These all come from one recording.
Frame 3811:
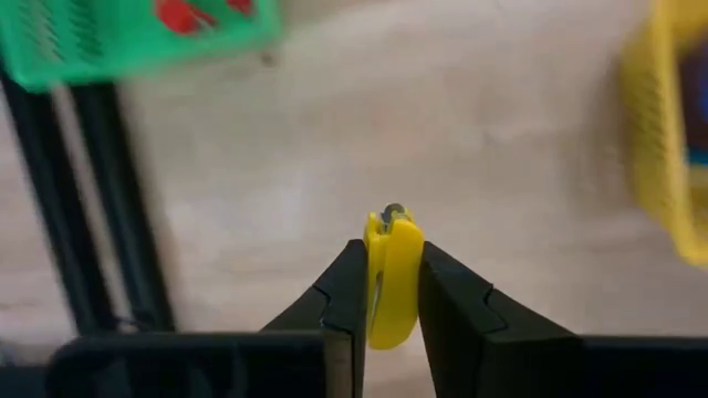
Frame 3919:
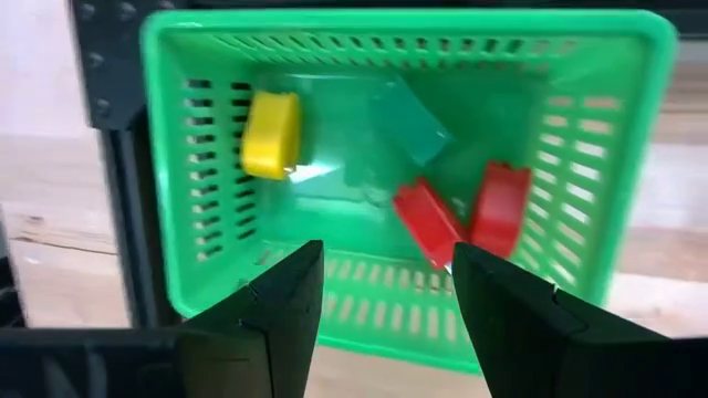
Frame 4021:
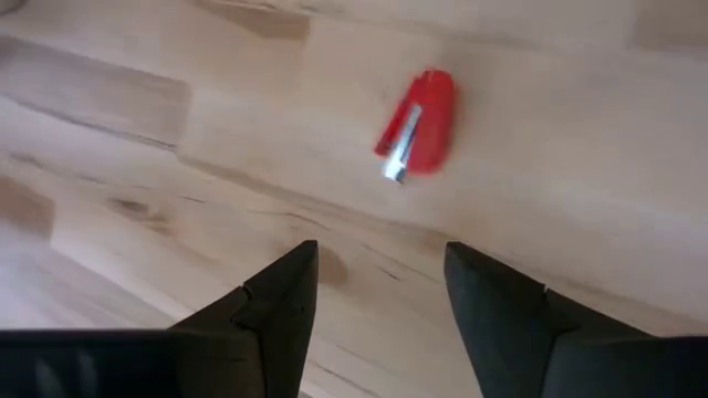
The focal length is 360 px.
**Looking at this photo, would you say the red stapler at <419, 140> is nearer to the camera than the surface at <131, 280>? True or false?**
true

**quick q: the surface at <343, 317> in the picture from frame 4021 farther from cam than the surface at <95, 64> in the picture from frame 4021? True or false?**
false

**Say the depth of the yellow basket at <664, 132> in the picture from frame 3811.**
Somewhere near 14 centimeters.

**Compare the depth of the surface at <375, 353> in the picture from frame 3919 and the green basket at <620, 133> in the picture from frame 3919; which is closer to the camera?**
I'd say the green basket at <620, 133> in the picture from frame 3919.

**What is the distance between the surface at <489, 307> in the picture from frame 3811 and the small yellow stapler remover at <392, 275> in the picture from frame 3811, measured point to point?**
Close to 3 centimeters.

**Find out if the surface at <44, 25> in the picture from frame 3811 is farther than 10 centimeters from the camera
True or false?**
true

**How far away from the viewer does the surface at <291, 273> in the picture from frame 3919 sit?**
Around 8 centimeters.

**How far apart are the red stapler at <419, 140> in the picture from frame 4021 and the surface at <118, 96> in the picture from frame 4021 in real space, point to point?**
It comes to 19 centimeters.

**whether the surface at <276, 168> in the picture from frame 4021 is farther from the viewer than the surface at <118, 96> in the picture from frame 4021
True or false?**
false

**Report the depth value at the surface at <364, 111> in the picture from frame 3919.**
Somewhere near 16 centimeters.

